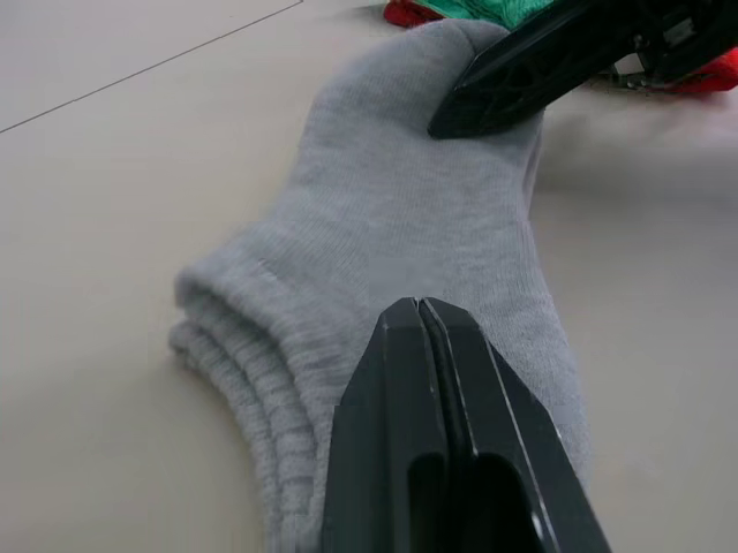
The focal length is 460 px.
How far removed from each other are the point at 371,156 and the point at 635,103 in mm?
188

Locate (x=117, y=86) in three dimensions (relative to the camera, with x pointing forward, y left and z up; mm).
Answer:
(239, 133, 100)

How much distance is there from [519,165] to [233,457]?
4.63 inches

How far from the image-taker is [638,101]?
0.249m

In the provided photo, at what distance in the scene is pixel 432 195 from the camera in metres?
0.137

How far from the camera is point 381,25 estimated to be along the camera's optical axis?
0.333 meters

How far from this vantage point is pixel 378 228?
0.127 meters

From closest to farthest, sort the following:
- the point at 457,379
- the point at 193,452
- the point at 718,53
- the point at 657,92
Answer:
the point at 457,379 < the point at 193,452 < the point at 718,53 < the point at 657,92

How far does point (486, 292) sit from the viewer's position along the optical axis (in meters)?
0.111

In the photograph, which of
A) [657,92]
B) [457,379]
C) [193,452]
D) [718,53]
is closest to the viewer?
[457,379]

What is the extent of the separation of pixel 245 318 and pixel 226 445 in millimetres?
25

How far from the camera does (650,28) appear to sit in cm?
13.3

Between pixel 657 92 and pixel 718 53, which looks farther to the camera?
pixel 657 92

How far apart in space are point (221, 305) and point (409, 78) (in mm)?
95

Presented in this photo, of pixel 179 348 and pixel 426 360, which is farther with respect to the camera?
pixel 179 348

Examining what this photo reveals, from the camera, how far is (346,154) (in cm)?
14.3

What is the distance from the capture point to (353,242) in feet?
0.396

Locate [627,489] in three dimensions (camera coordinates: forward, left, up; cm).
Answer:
(9.3, -5.4, -4.4)

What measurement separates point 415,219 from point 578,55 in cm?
7.5

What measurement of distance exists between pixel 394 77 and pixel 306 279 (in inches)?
3.14

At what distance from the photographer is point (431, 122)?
147 mm

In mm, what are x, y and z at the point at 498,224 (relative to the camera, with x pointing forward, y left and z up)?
(130, -37, 15)

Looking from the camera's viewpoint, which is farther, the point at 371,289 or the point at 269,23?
the point at 269,23
